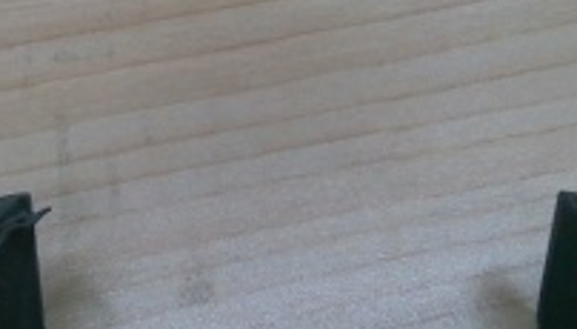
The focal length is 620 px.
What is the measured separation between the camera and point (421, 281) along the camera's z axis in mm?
111

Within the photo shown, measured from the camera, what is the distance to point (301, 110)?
0.412 ft

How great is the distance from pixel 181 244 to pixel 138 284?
0.034 feet

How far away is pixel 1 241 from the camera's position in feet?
0.241

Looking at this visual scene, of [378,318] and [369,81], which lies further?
[369,81]

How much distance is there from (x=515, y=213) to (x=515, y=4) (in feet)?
0.167

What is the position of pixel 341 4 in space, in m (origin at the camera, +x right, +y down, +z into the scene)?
(0.011, -0.035, 0.140)

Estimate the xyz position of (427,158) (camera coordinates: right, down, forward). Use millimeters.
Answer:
(26, -1, 123)

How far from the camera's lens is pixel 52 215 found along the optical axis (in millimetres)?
110

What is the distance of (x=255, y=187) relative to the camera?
4.59 inches

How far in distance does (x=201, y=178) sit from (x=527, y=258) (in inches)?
2.39

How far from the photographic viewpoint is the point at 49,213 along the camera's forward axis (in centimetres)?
11.0

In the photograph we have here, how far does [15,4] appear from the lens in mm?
133

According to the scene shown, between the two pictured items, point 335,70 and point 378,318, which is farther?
point 335,70

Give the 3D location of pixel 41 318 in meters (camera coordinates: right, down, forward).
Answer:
(-0.041, 0.026, 0.098)

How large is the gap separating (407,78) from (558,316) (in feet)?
0.182

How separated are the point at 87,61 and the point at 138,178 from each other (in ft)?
0.100

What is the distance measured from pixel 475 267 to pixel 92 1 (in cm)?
9.6

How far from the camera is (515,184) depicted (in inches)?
4.79

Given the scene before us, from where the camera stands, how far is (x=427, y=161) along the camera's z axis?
12.2cm
